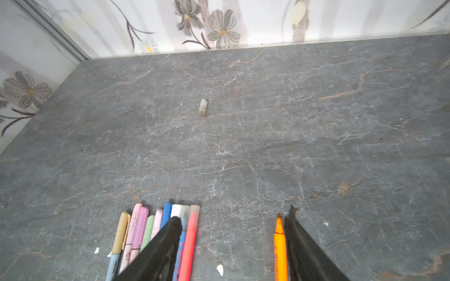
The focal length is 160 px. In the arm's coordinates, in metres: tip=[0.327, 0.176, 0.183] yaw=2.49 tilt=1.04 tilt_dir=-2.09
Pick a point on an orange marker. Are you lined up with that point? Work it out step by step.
Orange marker: pixel (279, 236)
Spot straight below the gripper: (254, 237)
Error right in the image ≈ 0.034 m
Error up in the image ≈ 0.001 m
Image right, in the arm's axes = (cos(yaw), sin(yaw)) = (cos(2.49), sin(2.49)) = (-0.795, 0.606)
Image up, in the arm's axes = (-sin(yaw), cos(yaw)) = (-0.606, -0.795)
Move = error right × image right + error up × image up = 0.034 × (-0.795, 0.606) + 0.001 × (-0.606, -0.795) = (-0.028, 0.020) m
Target = tip + move = (0.327, 0.176) + (-0.028, 0.020) = (0.299, 0.196) m
Length of the move = √((-0.028)² + 0.020²) = 0.034 m
Lined up (within 0.02 m)? 0.034 ≥ 0.02, so no
